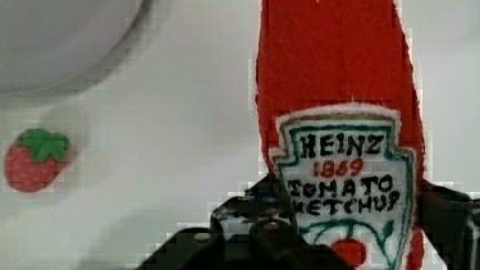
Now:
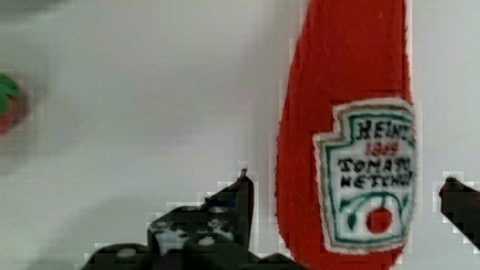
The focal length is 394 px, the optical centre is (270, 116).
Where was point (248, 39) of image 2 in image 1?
hidden
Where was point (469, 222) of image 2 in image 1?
on the gripper
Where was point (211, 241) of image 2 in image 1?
on the gripper
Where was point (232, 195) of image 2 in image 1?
on the gripper
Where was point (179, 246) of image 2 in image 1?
on the gripper
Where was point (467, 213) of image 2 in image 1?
on the gripper
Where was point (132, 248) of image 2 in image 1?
on the gripper
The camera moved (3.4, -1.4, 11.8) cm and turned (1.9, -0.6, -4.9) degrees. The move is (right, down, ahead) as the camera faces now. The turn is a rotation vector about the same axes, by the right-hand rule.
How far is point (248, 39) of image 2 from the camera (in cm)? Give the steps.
Match in image 1: hidden, so can't triangulate
Estimated depth ≈ 21.9 cm
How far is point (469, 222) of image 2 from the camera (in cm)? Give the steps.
Match in image 1: it moves with the camera, so can't triangulate
Estimated depth ≈ 15.1 cm
